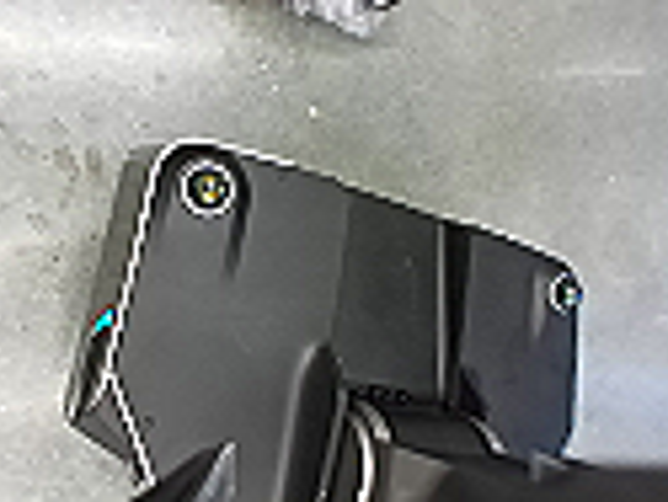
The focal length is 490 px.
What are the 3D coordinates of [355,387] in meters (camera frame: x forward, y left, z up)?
(0.578, -0.024, -0.162)

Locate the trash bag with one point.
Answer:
(344, 13)

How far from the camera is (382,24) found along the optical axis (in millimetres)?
959

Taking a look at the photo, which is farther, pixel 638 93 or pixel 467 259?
pixel 638 93

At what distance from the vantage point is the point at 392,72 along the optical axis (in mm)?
970

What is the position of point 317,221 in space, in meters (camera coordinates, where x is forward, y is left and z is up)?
(0.552, 0.019, 0.033)

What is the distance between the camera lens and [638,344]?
1374mm

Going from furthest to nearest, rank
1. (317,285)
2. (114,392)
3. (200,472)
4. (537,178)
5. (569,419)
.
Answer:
(537,178), (569,419), (317,285), (114,392), (200,472)

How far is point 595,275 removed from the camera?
4.207ft

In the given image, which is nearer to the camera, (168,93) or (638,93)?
(168,93)

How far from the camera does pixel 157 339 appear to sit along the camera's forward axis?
1.496ft

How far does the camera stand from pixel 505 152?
1.120 metres

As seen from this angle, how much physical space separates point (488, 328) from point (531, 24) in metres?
0.824

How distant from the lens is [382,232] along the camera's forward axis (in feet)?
2.139

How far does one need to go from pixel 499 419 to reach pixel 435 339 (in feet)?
0.439

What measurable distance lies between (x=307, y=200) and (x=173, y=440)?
0.935 feet

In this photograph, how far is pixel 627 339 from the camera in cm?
135.3

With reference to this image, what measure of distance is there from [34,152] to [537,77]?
1059mm
